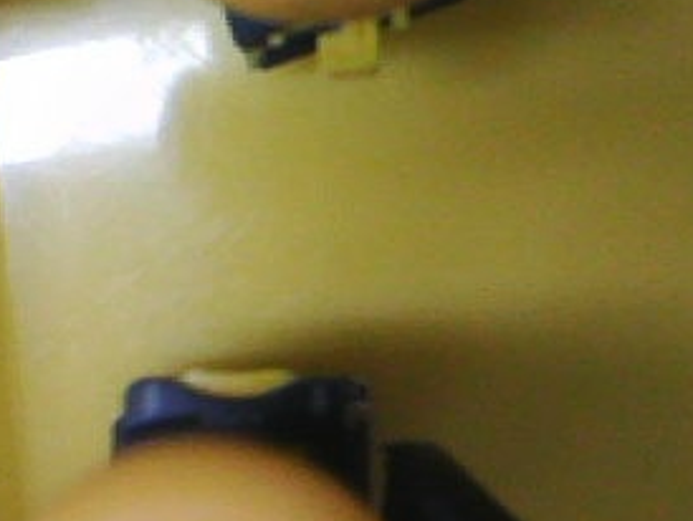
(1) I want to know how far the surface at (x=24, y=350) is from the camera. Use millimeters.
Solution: approx. 172 millimeters
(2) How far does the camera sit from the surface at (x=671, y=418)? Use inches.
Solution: approx. 6.9 inches
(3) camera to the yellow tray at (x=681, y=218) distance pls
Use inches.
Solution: approx. 6.8 inches
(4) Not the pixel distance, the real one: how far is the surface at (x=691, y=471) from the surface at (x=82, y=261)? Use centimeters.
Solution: approx. 8.7 centimeters
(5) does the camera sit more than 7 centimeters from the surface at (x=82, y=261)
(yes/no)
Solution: yes
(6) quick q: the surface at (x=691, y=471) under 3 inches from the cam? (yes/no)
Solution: no
